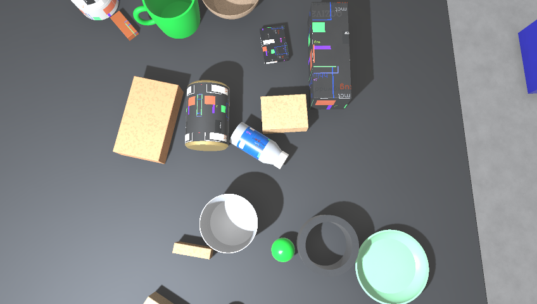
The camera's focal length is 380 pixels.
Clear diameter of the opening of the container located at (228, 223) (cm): 9.0cm
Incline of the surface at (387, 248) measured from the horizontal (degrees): 0 deg
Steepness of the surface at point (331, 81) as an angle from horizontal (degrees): 0 deg
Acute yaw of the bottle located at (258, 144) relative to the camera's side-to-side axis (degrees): 32 deg
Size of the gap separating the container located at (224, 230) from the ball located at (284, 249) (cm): 3.6cm
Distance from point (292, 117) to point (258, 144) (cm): 7.8cm
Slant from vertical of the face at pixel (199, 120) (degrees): 77 deg
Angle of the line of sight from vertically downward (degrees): 9 deg
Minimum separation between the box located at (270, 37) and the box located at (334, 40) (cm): 3.7cm
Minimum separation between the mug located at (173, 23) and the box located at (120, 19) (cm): 1.9cm
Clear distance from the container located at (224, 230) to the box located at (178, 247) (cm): 1.1cm
